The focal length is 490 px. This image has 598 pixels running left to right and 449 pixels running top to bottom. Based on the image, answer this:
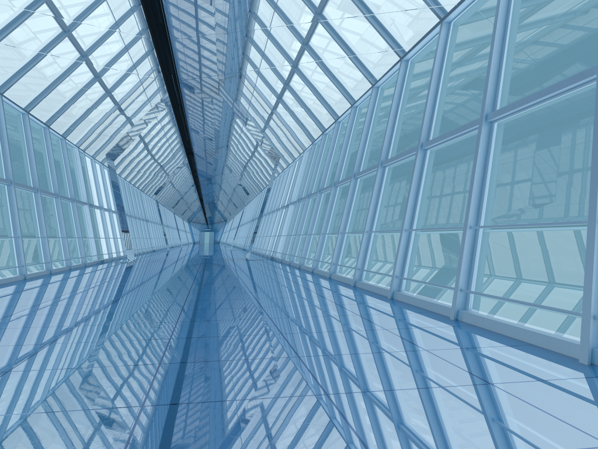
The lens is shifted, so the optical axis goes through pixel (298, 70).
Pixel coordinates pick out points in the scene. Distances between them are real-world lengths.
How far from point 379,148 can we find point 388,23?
73.0ft

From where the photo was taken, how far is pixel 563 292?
117ft

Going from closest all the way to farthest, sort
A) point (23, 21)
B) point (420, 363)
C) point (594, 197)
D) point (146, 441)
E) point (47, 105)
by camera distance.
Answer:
point (146, 441) → point (420, 363) → point (594, 197) → point (23, 21) → point (47, 105)

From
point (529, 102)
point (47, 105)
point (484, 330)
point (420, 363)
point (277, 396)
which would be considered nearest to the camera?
point (277, 396)

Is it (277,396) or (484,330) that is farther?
(484,330)

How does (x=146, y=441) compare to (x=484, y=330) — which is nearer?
(x=146, y=441)

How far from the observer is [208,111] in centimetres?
1154

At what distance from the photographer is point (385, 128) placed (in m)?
31.3

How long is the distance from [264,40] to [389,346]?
4.90 meters

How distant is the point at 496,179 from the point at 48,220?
1157 inches

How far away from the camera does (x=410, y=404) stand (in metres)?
2.62

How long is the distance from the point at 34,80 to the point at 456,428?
10799 millimetres

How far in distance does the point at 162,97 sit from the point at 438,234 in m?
24.0

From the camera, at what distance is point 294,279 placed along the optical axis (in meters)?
10.7

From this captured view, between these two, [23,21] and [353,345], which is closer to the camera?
[353,345]

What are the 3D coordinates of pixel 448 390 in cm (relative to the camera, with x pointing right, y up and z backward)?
(87, -185, -286)

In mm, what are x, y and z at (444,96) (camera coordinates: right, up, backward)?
(10869, -1931, -36883)

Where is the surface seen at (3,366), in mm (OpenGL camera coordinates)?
(-2099, -2107, -3516)

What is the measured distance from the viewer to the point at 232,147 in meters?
17.0

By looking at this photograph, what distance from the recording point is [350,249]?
23.9m

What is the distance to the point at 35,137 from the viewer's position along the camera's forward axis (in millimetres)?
31761

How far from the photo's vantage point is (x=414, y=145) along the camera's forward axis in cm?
3173

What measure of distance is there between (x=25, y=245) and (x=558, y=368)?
29.0 m
